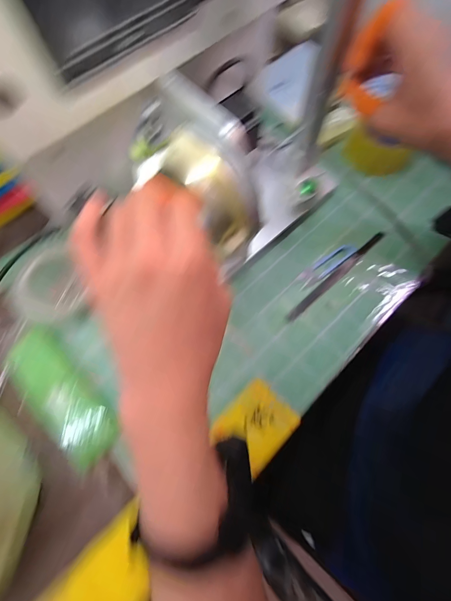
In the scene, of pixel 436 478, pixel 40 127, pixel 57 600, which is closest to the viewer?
pixel 40 127

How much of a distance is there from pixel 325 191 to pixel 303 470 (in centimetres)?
41.3

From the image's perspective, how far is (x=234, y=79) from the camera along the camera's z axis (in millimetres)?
370

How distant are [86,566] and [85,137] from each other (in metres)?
0.453

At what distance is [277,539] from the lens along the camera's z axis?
352mm

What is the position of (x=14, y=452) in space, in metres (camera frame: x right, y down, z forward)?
(-0.237, 0.171, 0.321)

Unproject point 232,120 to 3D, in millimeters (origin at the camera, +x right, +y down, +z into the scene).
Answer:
(5, -146, 232)

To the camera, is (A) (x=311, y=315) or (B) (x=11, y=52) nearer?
(B) (x=11, y=52)

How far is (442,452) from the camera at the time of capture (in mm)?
382

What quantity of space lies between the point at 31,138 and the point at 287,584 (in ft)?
1.733

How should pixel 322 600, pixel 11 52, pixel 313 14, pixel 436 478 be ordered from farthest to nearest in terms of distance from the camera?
pixel 313 14 → pixel 436 478 → pixel 322 600 → pixel 11 52

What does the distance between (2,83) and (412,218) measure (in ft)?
1.586

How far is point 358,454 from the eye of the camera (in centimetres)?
41.1

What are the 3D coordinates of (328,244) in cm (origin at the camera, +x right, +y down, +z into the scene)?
(15.8, -8.6, 43.9)

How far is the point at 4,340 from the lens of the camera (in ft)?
1.249

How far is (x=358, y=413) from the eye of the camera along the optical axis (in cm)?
43.0

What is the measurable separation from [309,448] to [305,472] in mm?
32

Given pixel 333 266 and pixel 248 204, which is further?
pixel 333 266

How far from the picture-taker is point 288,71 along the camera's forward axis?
1.697 ft

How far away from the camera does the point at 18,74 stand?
7.94 inches

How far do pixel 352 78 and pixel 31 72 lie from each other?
0.295 meters

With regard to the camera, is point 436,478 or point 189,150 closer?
point 189,150

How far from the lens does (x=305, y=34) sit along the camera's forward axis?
52.3cm
